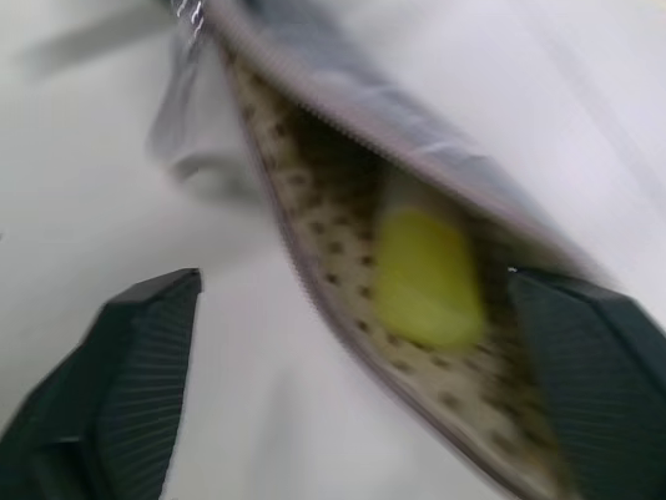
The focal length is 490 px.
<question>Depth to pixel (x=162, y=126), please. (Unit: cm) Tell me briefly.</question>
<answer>Looks like 17.8 cm.</answer>
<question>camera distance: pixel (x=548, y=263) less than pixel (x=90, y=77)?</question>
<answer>Yes</answer>
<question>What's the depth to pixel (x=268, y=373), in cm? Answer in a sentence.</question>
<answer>Its depth is about 15.4 cm.</answer>
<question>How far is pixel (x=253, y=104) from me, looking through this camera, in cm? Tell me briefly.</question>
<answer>13.9 cm or so.</answer>
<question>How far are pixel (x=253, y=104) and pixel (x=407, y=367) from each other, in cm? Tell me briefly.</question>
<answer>8.3 cm</answer>
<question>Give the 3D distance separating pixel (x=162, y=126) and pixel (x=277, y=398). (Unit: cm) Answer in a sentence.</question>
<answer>I get 10.5 cm.</answer>
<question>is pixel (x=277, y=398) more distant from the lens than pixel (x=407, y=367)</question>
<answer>Yes</answer>
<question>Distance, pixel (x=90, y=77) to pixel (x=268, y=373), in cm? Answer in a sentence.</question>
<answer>The distance is about 12.5 cm.</answer>
